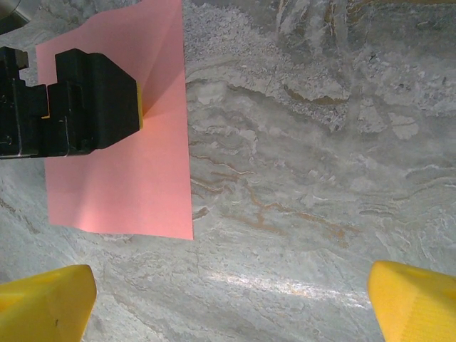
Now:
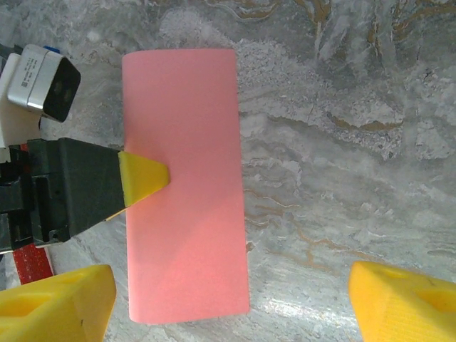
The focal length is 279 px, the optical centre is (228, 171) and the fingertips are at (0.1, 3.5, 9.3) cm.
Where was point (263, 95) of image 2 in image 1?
[223, 63]
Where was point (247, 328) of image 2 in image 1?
[199, 288]
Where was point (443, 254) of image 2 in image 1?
[371, 213]
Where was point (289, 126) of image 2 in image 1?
[248, 96]
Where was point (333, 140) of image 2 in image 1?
[287, 111]
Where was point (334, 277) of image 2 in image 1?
[281, 237]
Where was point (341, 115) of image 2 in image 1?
[296, 88]
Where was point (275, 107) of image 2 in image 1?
[235, 76]
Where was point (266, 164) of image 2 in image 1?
[224, 132]
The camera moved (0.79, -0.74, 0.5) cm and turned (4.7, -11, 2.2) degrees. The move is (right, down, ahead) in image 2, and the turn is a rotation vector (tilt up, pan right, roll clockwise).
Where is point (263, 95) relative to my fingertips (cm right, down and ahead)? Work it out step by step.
Match in image 1: (223, 63)
Lens distortion: small
With the camera's turn undone = (223, 63) rotated by (-4.7, 11, -2.2) degrees = (273, 87)
Parallax in x = 273 − 263 = 10 px
Pixels from centre = 273 − 228 = 45 px
Depth = (focal length × move right − pixels from centre × move ahead) ÷ parallax = (279 × 0.79 − 45 × 0.5) ÷ 10 = (220.41 − 22.5) ÷ 10 = 197.91 ÷ 10 = 19.8 cm
Right of the camera = (x − centre x) × depth ÷ focal length = (263 − 228) × 19.8 ÷ 279 = 2.5 cm
Down from the camera = (y − centre y) × depth ÷ focal length = (95 − 171) × 19.8 ÷ 279 = -5.4 cm
From the fingertips = (right, down, depth) − fingertips = (2.5, -5.4, 19.8) − (0.1, 3.5, 9.3) = (2.4, -8.9, 10.5) cm
Between the fingers? no
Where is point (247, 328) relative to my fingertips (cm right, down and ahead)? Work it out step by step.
Match in image 1: (199, 288)
Lens distortion: small, but the shift is too small to rely on once the turn is undone
Depth ≈ 20.6 cm
Right of the camera = (x − centre x) × depth ÷ focal length = (247 − 228) × 20.6 ÷ 279 = 1.4 cm
Down from the camera = (y − centre y) × depth ÷ focal length = (328 − 171) × 20.6 ÷ 279 = 11.6 cm
From the fingertips = (right, down, depth) − fingertips = (1.4, 11.6, 20.6) − (0.1, 3.5, 9.3) = (1.3, 8.1, 11.3) cm
Between the fingers? no
